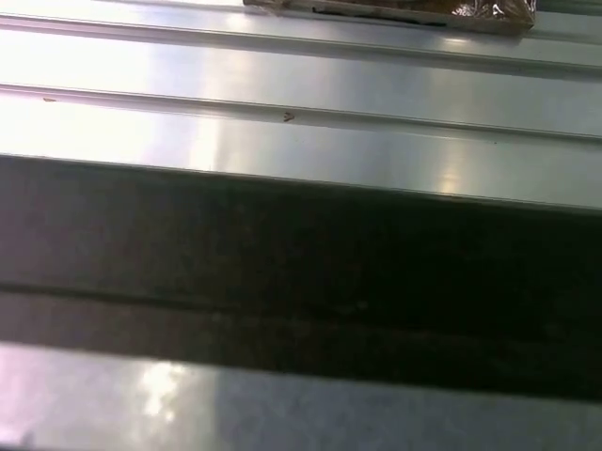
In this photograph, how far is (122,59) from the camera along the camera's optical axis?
207mm

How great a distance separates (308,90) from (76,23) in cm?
13.7

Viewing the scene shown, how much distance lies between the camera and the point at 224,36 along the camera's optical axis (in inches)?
8.15

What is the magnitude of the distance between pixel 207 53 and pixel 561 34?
7.84 inches

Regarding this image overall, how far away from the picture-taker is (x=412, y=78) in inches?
8.11

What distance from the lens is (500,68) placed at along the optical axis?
20.7 cm

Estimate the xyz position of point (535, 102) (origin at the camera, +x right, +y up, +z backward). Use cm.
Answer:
(13.0, 7.0, -20.3)

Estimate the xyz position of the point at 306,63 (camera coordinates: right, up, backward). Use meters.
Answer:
(0.004, 0.093, -0.207)

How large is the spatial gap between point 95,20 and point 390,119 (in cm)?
17.5

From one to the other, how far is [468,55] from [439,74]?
0.062 ft

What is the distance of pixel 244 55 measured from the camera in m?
0.21

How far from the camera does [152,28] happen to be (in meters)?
0.21

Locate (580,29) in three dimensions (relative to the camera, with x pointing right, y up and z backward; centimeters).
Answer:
(15.9, 11.3, -20.9)

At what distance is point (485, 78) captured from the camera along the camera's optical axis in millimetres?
206

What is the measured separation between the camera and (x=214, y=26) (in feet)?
0.68

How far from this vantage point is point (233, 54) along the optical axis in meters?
0.21

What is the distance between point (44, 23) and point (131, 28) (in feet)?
0.16

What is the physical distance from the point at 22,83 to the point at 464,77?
244mm
